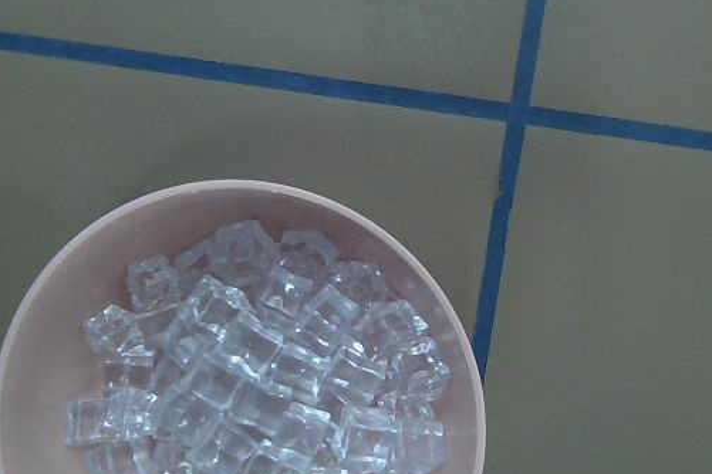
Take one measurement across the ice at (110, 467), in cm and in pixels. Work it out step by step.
Real span: about 2.9 cm
Edge pixels: (87, 472), (148, 461)
Span in the image = sqrt((148 - 87)^2 + (472 - 461)^2) = 62 px
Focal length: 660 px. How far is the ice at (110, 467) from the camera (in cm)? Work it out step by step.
Distance from the camera = focal length * real span / span in the image = 660 * 2.9 / 62 = 30.9 cm
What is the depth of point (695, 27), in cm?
34.5
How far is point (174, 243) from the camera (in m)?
0.309
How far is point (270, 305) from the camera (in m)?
0.301
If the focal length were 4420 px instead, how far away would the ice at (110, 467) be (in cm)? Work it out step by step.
Distance from the camera = focal length * real span / span in the image = 4420 * 2.9 / 62 = 206.7 cm
